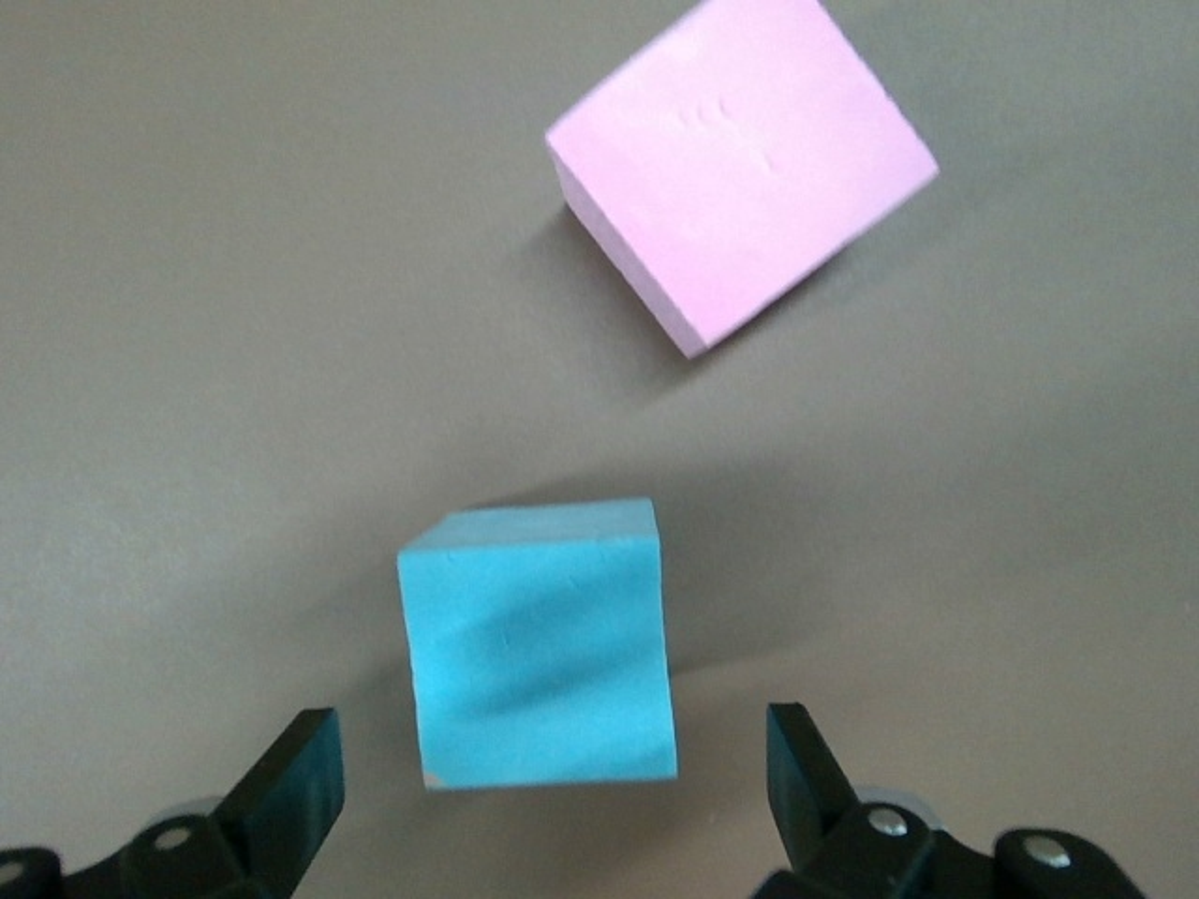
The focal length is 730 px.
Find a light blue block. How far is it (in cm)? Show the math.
Location: (531, 604)
Endpoints: (411, 657), (664, 636)
Size in pixels = √((664 - 411)² + (657 - 636)²) = 254 px
True size ≈ 5.9 cm
Depth = focal length × true size / size in pixels = 730 × 5.9 / 254 = 17.0 cm
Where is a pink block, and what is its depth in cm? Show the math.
Location: (742, 148)
Endpoints: (649, 45), (816, 264)
Size in pixels = √((816 - 649)² + (264 - 45)²) = 275 px
True size ≈ 5.8 cm
Depth = focal length × true size / size in pixels = 730 × 5.8 / 275 = 15.4 cm
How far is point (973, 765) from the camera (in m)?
0.22
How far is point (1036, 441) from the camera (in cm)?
21.4
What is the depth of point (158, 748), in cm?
23.5
